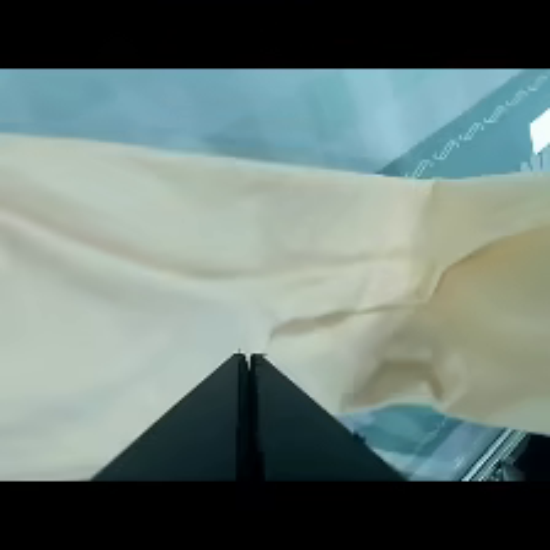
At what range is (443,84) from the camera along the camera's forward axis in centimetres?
44.8

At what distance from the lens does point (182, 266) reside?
346 millimetres

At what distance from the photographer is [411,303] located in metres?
0.458

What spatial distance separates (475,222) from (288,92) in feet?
0.542

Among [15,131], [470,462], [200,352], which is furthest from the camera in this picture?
[470,462]

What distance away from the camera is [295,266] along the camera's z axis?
1.290 ft

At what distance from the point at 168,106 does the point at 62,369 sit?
0.153 metres

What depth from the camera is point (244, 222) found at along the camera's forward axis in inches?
14.32

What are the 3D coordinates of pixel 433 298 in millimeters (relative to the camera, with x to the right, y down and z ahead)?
(136, 11, 455)

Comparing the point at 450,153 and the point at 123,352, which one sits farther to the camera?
the point at 450,153

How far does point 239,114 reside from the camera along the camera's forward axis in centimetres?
34.6

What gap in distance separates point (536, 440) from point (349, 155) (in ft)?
1.332

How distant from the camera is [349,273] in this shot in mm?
425

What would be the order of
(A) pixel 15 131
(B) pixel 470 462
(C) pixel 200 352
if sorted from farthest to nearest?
(B) pixel 470 462 → (C) pixel 200 352 → (A) pixel 15 131

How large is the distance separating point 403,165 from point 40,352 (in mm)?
286

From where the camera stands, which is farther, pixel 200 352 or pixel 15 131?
pixel 200 352

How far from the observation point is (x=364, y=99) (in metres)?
0.403

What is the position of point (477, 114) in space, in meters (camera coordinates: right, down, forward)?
(0.179, -0.138, 0.478)

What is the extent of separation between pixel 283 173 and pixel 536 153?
11.58 inches

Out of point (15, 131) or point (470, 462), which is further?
point (470, 462)

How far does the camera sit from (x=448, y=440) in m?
0.539

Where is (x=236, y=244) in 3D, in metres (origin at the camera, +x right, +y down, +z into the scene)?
(-0.012, -0.025, 0.363)

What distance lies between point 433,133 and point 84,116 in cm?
27.3
